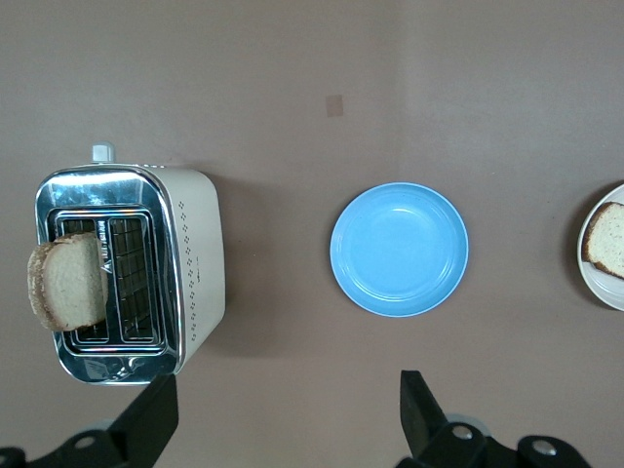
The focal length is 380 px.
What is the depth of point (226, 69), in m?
0.539
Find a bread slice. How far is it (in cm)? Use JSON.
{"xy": [68, 287], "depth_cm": 38.6}
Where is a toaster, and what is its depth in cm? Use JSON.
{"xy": [152, 216], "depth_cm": 39.5}
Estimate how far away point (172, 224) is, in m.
0.400
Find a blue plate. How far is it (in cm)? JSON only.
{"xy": [400, 238], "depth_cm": 55.8}
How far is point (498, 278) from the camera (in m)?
0.566
